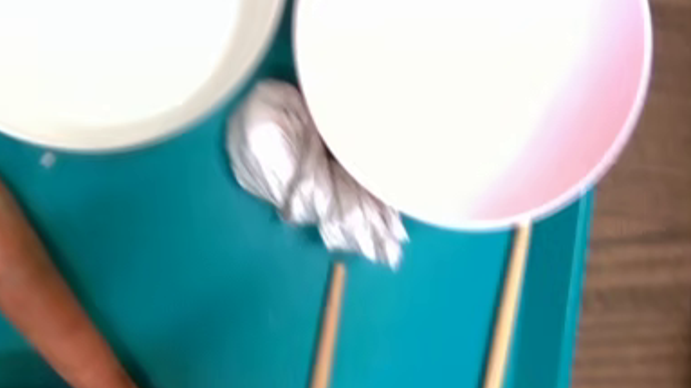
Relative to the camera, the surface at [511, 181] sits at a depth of 20.3 centimeters.
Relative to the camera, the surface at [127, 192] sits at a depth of 21.6 centimeters.
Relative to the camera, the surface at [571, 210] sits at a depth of 24.3 centimeters.
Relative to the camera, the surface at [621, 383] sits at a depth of 26.8 centimeters.
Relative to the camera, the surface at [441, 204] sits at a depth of 19.5 centimeters.
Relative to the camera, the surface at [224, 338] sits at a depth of 22.4 centimeters.
